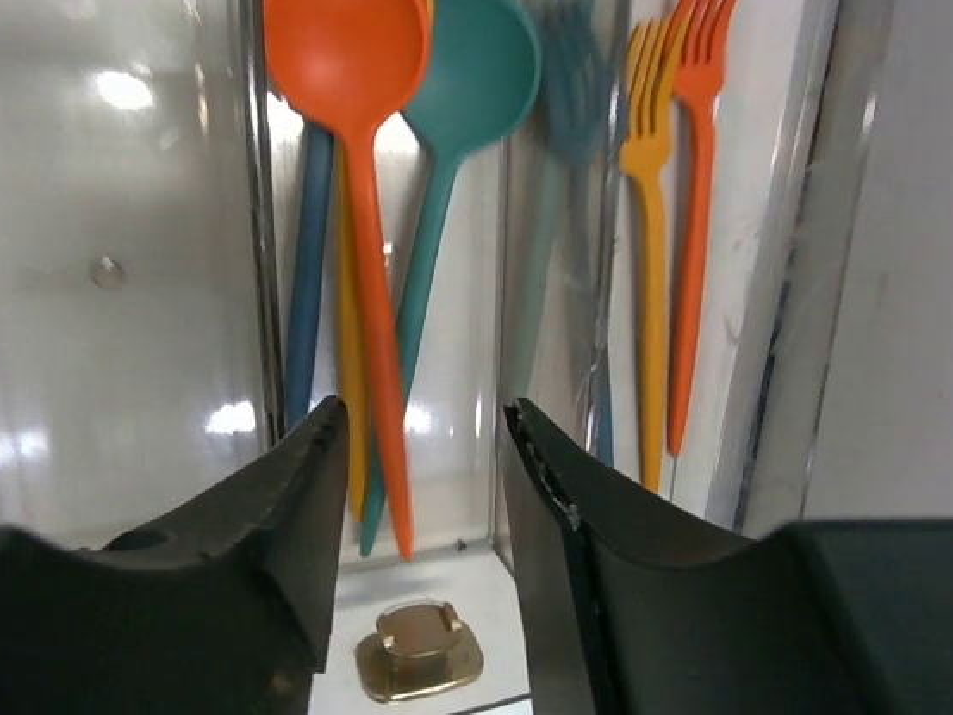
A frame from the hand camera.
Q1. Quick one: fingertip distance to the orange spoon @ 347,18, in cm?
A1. 9.5 cm

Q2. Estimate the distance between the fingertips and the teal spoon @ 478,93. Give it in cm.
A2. 8.8 cm

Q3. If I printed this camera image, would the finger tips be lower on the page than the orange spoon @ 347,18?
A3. yes

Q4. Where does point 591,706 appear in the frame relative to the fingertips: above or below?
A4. below

